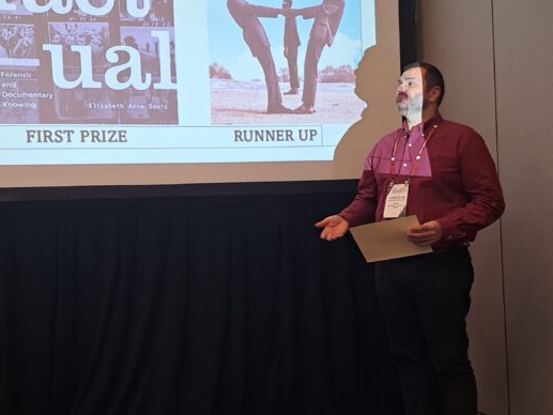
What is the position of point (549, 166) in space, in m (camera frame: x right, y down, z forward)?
(1.14, -0.17, 3.21)

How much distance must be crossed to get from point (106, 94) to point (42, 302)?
0.93 meters

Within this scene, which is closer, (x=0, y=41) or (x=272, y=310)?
(x=0, y=41)

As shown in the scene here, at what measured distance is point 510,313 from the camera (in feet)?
11.3

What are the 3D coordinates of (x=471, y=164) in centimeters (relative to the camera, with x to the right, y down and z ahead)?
(72, -16, 281)

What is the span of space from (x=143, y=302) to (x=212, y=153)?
735 mm

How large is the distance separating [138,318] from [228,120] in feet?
3.21

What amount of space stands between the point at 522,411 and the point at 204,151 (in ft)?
6.04

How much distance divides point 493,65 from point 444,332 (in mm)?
1358

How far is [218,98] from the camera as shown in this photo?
3325 millimetres

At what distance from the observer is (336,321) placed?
360 cm

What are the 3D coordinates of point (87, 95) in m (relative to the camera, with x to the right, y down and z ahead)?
(-0.81, -0.48, 3.08)

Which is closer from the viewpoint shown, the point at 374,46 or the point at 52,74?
the point at 52,74

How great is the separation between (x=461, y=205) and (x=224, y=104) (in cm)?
114

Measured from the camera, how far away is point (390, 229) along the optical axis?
277 cm

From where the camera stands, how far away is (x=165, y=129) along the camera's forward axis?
3.21 metres

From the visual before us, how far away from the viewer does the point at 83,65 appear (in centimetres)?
307

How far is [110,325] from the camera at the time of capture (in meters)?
3.20

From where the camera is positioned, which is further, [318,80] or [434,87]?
[318,80]

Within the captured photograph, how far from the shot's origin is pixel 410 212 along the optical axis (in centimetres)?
290

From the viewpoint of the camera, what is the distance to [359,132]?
11.8 feet
